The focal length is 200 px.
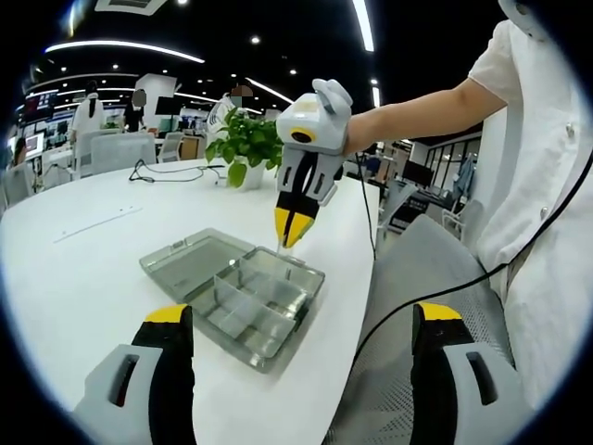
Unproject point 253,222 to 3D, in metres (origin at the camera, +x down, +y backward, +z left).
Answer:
(0.003, -0.477, 0.119)

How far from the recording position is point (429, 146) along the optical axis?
4.79m

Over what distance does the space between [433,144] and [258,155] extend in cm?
615.6

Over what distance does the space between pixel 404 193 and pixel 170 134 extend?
9.439ft

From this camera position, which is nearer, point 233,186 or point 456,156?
point 233,186

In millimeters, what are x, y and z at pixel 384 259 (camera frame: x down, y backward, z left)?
(81, -390, -181)

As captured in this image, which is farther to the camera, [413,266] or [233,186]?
[233,186]

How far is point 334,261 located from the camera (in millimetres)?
394

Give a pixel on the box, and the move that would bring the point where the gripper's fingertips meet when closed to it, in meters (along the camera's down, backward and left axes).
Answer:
(242, 297), offset (0.024, -0.081, 0.068)

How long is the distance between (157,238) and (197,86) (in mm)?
5951

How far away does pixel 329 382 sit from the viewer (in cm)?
15.6

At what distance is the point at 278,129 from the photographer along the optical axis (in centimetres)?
19.5

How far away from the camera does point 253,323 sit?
20.5cm

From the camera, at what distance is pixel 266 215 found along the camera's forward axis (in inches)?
21.11

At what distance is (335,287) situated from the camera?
0.32m

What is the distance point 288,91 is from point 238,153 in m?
5.18

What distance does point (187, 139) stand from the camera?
3.71m

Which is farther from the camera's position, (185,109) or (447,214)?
(185,109)
